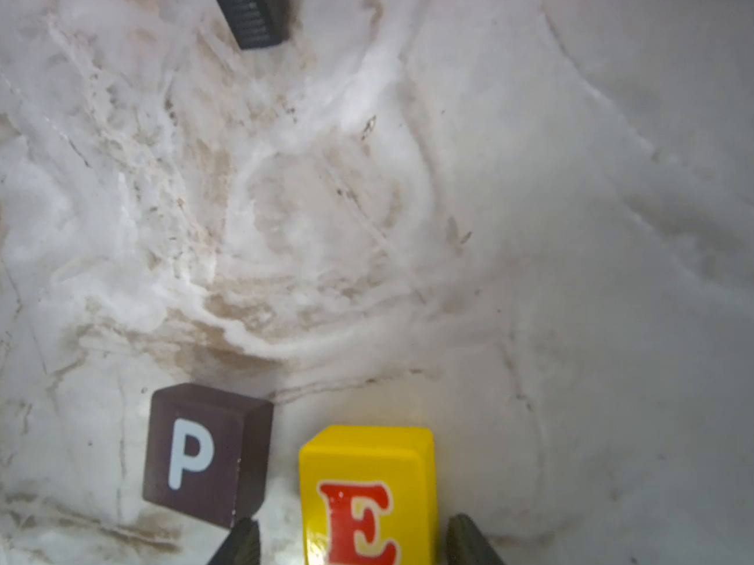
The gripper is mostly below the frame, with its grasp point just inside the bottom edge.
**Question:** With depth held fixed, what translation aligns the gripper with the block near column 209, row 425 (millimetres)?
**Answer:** Roughly 39 mm left and 19 mm up.

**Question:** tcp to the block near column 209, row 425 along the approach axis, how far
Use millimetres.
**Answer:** About 16 mm.

